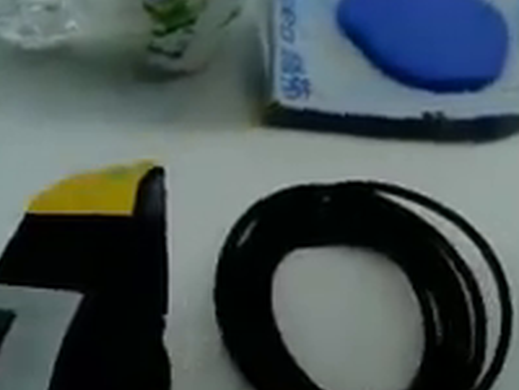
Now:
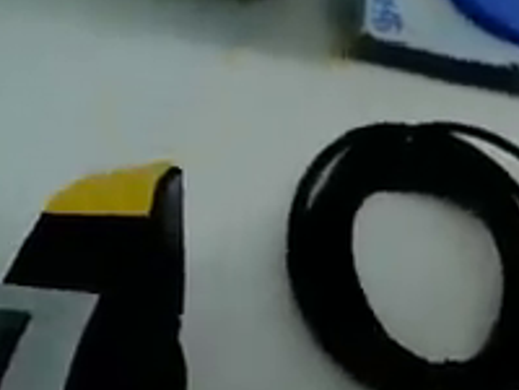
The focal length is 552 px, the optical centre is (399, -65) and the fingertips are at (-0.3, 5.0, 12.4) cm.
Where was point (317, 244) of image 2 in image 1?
[240, 302]
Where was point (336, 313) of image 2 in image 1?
[260, 360]
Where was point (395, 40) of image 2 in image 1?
[305, 106]
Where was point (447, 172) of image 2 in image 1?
[370, 225]
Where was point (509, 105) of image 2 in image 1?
[429, 153]
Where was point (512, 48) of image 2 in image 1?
[429, 96]
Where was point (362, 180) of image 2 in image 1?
[281, 239]
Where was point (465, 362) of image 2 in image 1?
out of view
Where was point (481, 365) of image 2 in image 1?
out of view
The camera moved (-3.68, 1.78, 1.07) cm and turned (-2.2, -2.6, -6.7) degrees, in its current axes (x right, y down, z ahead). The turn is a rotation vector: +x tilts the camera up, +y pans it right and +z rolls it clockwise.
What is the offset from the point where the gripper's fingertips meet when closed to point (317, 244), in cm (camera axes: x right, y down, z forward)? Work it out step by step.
In image 1: (240, 302)
Lens distortion: too large to triangulate
Depth by eye ≈ 15.1 cm
Right of the camera ≈ -2.6 cm
Down from the camera ≈ 9.6 cm
From the fingertips = (right, down, depth) − fingertips = (-2.6, 9.6, 15.1) − (-0.3, 5.0, 12.4) = (-2.3, 4.6, 2.7) cm
Would the fingertips close on that exact spot? no
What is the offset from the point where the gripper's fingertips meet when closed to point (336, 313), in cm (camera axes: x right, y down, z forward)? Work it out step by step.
In image 1: (260, 360)
Lens distortion: too large to triangulate
Depth by eye ≈ 13.6 cm
Right of the camera ≈ -1.9 cm
Down from the camera ≈ 11.3 cm
From the fingertips = (right, down, depth) − fingertips = (-1.9, 11.3, 13.6) − (-0.3, 5.0, 12.4) = (-1.6, 6.3, 1.2) cm
Would the fingertips close on that exact spot? no
